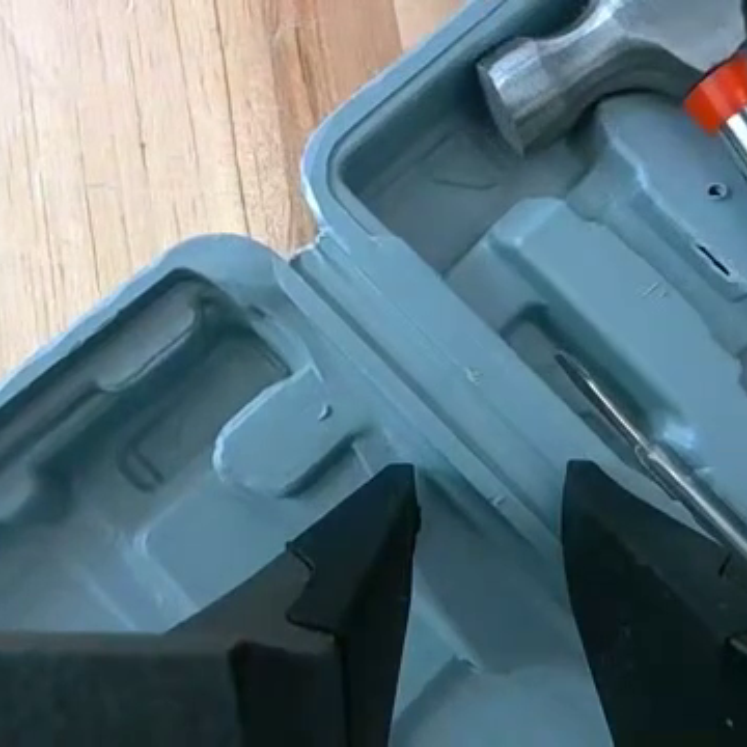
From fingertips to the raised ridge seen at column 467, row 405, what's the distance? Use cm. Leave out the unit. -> 1.6
